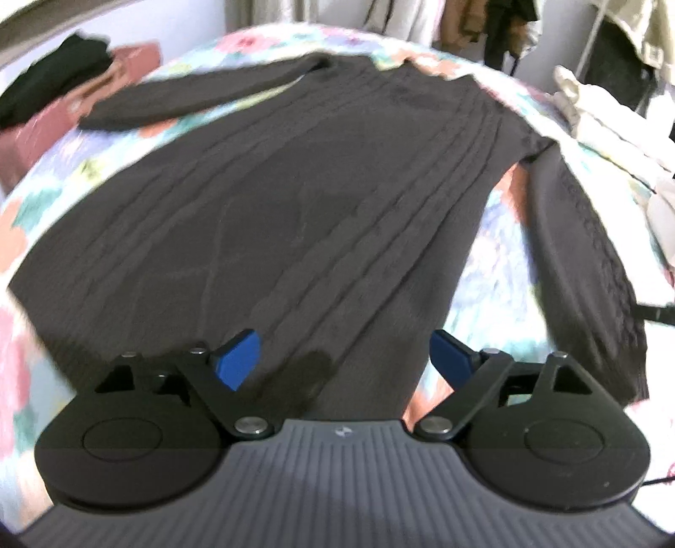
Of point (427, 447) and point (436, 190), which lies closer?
point (427, 447)

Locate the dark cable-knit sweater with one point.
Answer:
(295, 219)

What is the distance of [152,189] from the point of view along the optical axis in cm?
29.9

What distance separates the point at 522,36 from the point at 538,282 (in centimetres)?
108.1

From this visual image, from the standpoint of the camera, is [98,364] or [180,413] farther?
[98,364]

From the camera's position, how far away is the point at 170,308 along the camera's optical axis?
0.786 ft

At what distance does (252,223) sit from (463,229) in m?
0.220

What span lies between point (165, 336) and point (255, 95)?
0.401 meters

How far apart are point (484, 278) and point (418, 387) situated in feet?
0.461

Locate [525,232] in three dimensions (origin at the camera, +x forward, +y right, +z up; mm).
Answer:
(351, 234, 52)

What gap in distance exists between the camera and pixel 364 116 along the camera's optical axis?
42.5 centimetres

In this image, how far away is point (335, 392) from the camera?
8.48 inches

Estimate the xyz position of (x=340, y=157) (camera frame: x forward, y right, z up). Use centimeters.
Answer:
(35.9, 0.1, 13.8)

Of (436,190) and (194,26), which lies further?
(194,26)

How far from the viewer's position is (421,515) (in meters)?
0.039

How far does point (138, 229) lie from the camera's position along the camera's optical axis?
0.271 metres

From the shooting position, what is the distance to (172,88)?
1.405ft

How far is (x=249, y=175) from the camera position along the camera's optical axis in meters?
0.321
